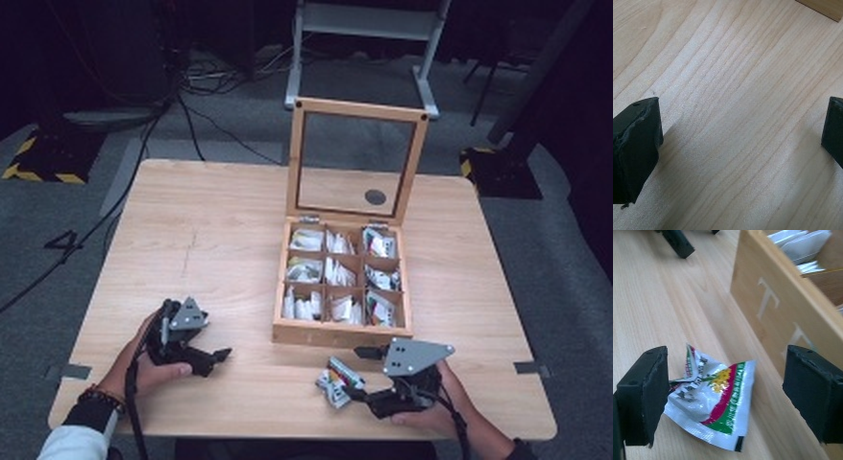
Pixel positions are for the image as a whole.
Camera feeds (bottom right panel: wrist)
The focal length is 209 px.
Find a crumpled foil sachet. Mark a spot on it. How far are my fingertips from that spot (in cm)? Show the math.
Where the fingertips would meet: pixel (725, 361), depth: about 11.2 cm
Crumpled foil sachet: pixel (713, 396), depth: about 15.3 cm
Forward = object depth - fingertip depth = 15.3 - 11.2 = 4.1 cm
Right of the fingertips: about -0.6 cm
Down from the fingertips: about 2.9 cm
Total distance = sqrt(forward^2 + right^2 + down^2) = sqrt(4.1^2 + (-0.6)^2 + 2.9^2) = 5.1 cm
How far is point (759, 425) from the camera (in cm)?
15.4
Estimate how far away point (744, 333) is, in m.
0.21
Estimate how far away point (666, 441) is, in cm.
14.5
